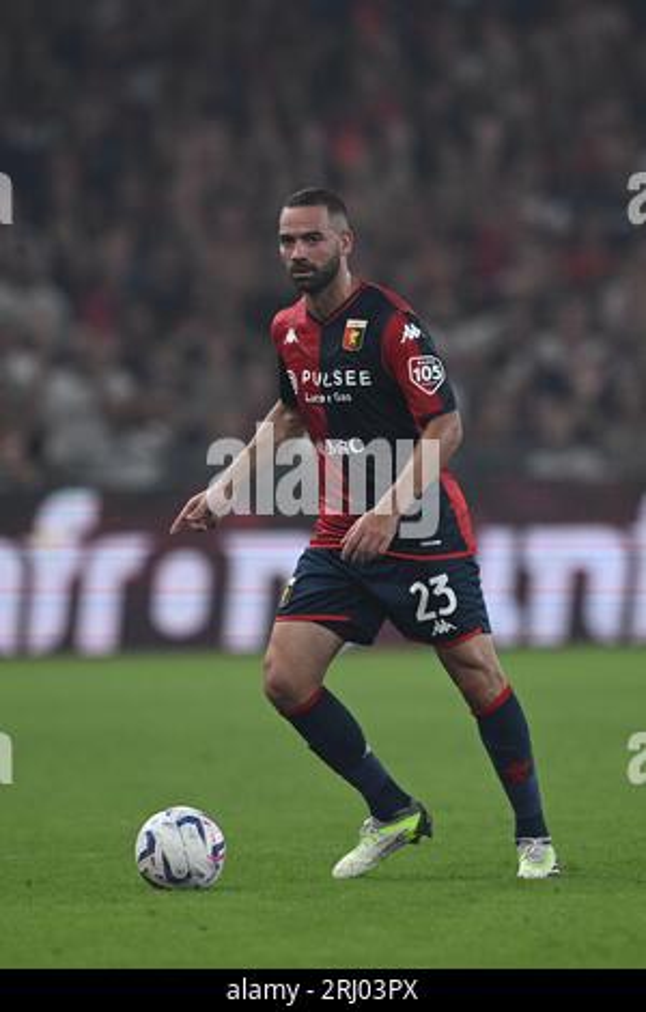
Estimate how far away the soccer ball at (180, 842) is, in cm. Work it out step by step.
Edge pixels: (134, 847), (226, 847)
Actual span ≈ 29.3 cm
Span in the image = 226 - 134 = 92 px
Focal length ≈ 4640 px
Distance from the camera = focal length · actual span / span in the image = 4640 · 29.3 / 92 = 1477.7 cm
